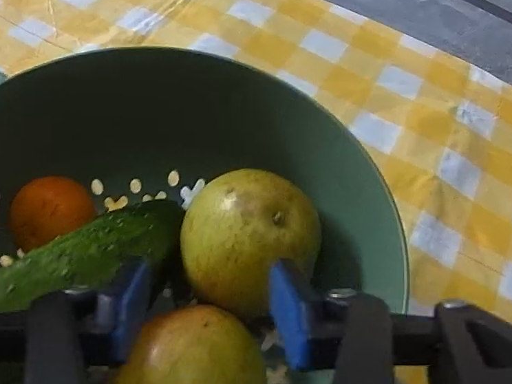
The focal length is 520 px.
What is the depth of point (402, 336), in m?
0.087
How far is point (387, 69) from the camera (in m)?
0.355
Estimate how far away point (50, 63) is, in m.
0.221
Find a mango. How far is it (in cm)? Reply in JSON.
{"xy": [192, 355], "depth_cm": 16.7}
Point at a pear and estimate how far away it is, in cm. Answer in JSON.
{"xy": [250, 237], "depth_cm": 18.8}
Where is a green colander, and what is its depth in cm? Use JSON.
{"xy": [151, 98], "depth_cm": 24.3}
